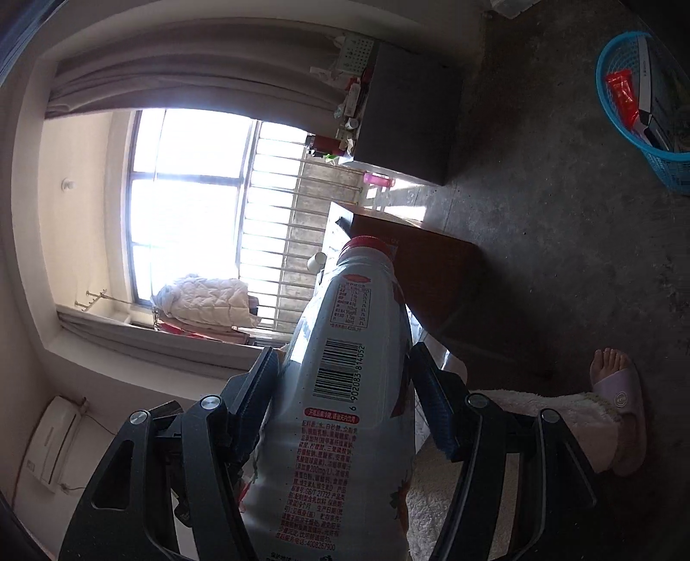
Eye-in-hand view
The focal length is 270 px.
> How far away does the spot at (169, 276) sit from the point where this was shot?
The camera sees the spot at (169, 276) at a depth of 97.1 in.
> What's the distance between the spot at (169, 276) and the spot at (393, 92)?
The straight-line distance between the spot at (169, 276) and the spot at (393, 92) is 107.7 in.
> Is distance camera to the spot at (393, 92) smaller than 20 in? (Y/N)
N
